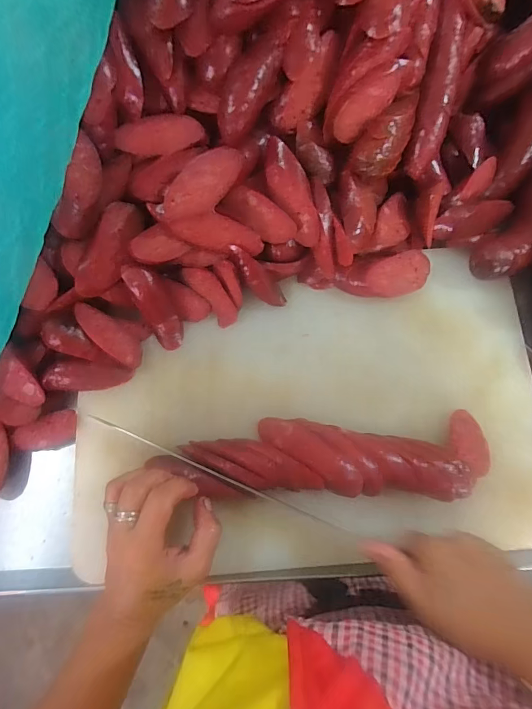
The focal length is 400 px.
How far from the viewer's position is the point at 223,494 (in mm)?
343

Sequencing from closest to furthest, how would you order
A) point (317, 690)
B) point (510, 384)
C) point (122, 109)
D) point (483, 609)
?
point (317, 690)
point (483, 609)
point (122, 109)
point (510, 384)

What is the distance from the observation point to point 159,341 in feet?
1.275

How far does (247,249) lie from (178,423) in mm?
172

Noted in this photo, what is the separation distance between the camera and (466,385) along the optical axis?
0.386 m

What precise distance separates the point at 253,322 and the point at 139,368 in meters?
0.120

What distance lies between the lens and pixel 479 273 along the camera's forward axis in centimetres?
39.3

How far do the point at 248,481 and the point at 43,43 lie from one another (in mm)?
347

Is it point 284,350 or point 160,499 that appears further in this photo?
point 284,350

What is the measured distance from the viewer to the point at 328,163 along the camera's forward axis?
0.360 m

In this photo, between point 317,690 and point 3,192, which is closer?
point 317,690

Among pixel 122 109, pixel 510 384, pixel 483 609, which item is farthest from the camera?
pixel 510 384

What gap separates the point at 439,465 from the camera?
1.095 feet

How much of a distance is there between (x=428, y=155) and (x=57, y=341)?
1.246 ft

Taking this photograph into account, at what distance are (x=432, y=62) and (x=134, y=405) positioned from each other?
0.415 meters

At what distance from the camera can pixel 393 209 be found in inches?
15.49

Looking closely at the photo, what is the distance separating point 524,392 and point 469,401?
0.184 feet

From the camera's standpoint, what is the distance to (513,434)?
0.373m

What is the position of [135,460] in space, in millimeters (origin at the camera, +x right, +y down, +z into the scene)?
(-120, 98, 365)

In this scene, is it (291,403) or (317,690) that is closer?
(317,690)

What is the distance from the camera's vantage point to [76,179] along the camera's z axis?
0.323 m

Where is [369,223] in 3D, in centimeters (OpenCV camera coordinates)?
(9.6, -12.2, 36.7)

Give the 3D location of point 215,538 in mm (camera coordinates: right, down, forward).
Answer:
(-40, 145, 312)
